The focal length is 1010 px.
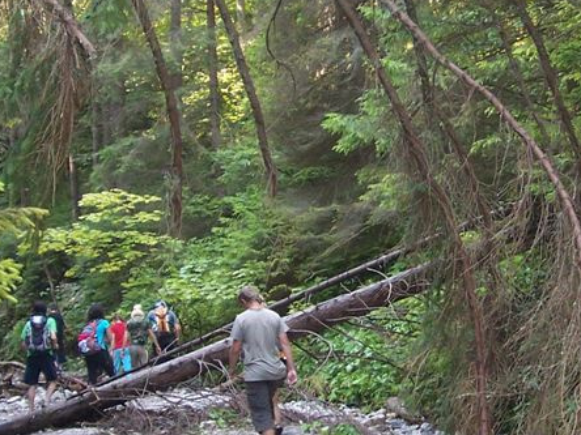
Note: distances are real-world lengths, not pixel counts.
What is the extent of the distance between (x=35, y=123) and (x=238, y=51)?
1089 mm

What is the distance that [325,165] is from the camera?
17395 mm

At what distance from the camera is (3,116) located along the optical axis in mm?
5019

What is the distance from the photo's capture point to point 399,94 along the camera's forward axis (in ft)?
18.0

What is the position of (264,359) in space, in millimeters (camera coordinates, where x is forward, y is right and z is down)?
(10468, -249, 1460)

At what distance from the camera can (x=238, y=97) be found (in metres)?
20.8

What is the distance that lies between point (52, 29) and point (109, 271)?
16.5m

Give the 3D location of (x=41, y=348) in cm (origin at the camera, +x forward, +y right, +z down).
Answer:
(1466, -344, 183)

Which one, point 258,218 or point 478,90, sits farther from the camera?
point 258,218

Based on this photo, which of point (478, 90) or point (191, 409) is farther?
point (191, 409)

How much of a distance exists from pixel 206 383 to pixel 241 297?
569 centimetres

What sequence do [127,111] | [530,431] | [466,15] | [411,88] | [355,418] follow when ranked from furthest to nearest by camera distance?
[127,111] > [355,418] > [466,15] > [411,88] > [530,431]

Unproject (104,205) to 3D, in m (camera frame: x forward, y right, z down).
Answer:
(18.34, -3.24, -0.21)

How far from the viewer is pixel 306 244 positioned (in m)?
16.4

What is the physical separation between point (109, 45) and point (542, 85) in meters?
4.40

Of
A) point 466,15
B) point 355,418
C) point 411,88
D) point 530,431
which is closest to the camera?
point 530,431

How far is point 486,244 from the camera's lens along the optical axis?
487 cm

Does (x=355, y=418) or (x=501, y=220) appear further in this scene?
(x=355, y=418)

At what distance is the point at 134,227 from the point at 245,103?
3.26 meters

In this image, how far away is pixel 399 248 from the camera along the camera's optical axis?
16.9 feet

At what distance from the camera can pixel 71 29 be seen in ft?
15.5

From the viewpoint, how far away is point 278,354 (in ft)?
34.7

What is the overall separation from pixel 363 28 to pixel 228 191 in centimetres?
1548
